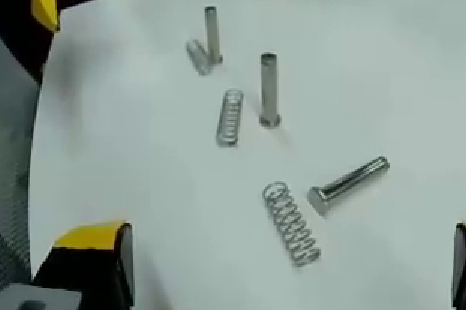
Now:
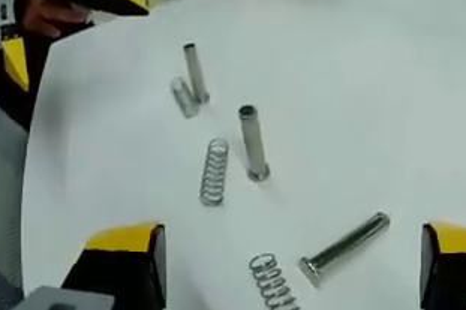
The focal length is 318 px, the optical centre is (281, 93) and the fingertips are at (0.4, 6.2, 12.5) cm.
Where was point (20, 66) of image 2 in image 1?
[50, 9]
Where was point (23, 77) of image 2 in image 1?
[52, 19]
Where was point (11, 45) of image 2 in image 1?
out of view
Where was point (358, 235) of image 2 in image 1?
[362, 171]
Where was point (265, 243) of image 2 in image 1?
[277, 177]
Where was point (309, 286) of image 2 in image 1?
[317, 216]
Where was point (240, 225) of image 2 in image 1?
[253, 162]
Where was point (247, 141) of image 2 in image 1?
[264, 89]
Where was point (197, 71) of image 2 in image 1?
[214, 33]
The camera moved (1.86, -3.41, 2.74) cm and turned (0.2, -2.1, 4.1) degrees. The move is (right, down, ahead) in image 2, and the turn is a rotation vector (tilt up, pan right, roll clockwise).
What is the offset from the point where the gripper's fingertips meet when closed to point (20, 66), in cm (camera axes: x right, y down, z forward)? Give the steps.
Same point in image 1: (50, 9)
Lens distortion: too large to triangulate
Depth ≈ 17.9 cm
Right of the camera ≈ -19.6 cm
Down from the camera ≈ -2.0 cm
Offset = (right, down, depth) - fingertips = (-19.6, -2.0, 17.9) - (0.4, 6.2, 12.5) = (-20.0, -8.2, 5.4) cm
Between the fingers? no
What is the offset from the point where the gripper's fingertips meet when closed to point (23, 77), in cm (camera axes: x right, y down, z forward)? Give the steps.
Same point in image 1: (52, 19)
Lens distortion: too large to triangulate
Depth ≈ 17.8 cm
Right of the camera ≈ -19.1 cm
Down from the camera ≈ -1.2 cm
Offset = (right, down, depth) - fingertips = (-19.1, -1.2, 17.8) - (0.4, 6.2, 12.5) = (-19.5, -7.4, 5.3) cm
Between the fingers? no
